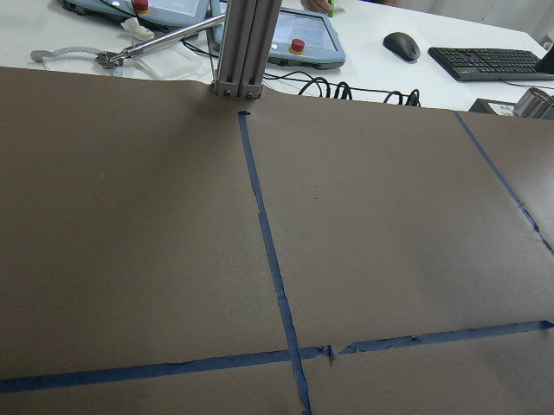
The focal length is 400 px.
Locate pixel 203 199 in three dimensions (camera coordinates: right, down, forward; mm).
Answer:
(-82, -12, 450)

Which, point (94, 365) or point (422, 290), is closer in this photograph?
point (94, 365)

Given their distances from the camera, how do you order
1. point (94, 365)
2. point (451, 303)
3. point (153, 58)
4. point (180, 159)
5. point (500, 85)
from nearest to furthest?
point (94, 365) → point (451, 303) → point (180, 159) → point (153, 58) → point (500, 85)

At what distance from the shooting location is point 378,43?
106.7 cm

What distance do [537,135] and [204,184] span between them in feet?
2.094

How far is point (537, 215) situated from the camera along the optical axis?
58.3 centimetres

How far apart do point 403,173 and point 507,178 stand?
189 millimetres

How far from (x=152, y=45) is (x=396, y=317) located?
65.1 centimetres

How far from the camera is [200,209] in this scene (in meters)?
0.440

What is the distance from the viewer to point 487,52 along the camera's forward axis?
1167 mm

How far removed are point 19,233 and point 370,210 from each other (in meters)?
0.380

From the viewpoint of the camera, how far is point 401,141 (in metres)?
0.619

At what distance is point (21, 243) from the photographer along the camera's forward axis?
0.364 metres

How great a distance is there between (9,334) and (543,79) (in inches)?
54.97

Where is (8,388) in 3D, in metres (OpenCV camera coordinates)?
(-0.196, 0.131, 0.291)

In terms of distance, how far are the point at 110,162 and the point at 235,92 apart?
208mm

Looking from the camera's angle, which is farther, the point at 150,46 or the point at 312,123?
the point at 150,46

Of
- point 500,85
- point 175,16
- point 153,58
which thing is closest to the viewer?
point 153,58

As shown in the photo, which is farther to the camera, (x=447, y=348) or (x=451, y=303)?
(x=451, y=303)

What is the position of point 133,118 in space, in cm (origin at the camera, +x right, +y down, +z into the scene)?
(-18.0, -11.4, 50.5)

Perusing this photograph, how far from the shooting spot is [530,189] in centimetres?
62.3

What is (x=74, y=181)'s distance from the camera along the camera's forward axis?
0.422m

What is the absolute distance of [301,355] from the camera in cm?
36.2
